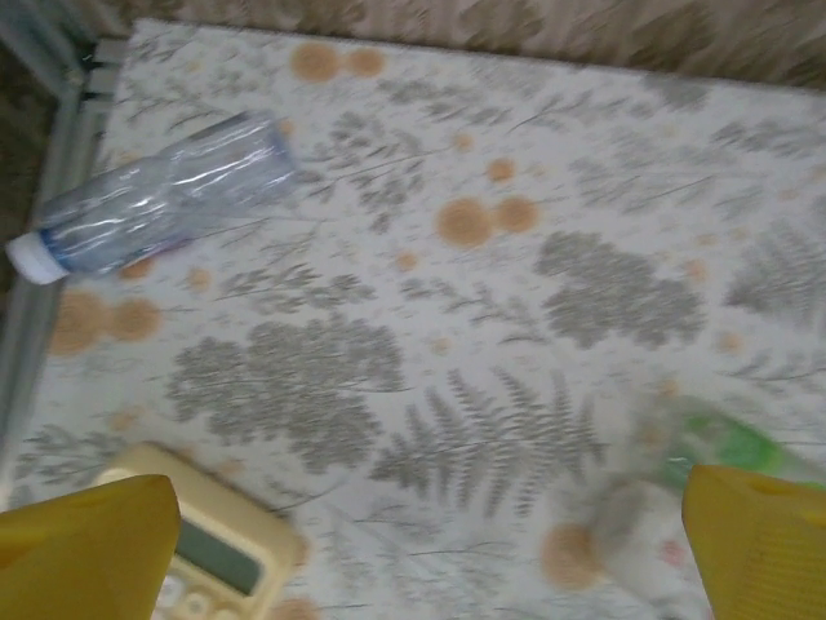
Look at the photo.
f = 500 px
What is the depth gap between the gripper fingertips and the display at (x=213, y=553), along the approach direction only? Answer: Roughly 0.128 metres
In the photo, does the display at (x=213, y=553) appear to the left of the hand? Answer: Yep
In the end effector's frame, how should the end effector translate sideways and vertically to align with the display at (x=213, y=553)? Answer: Left: 0.120 metres, down: 0.179 metres
